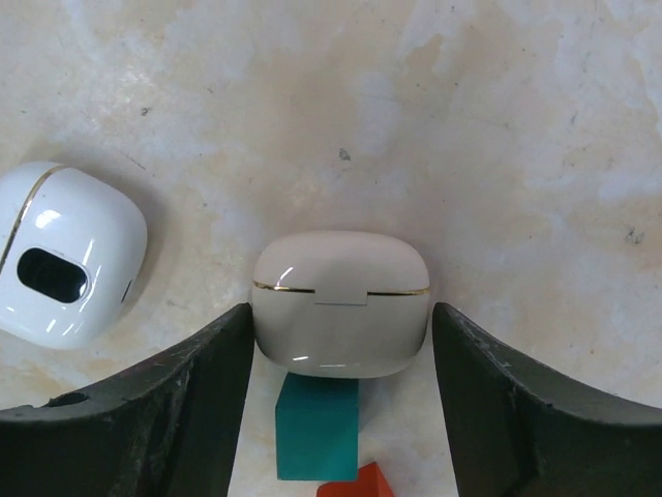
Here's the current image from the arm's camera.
range to the spot at pixel [336, 456] = 13.5 centimeters.
Euclidean distance the spot at pixel [336, 456] to the spot at pixel [621, 45] = 15.5 centimeters.
viewer distance to the spot at pixel [435, 316] = 13.9 centimeters.
real distance the spot at pixel [482, 108] to the spot at pixel [435, 316] = 6.7 centimeters.
shallower of the spot at pixel [488, 445] and the spot at pixel [545, 444] = The spot at pixel [545, 444].
distance from camera to the spot at pixel [482, 108] = 13.9 centimeters.
distance from camera to the spot at pixel [377, 355] = 13.2 centimeters.
dist the spot at pixel [545, 444] to the spot at pixel [488, 445] = 2.8 centimeters.
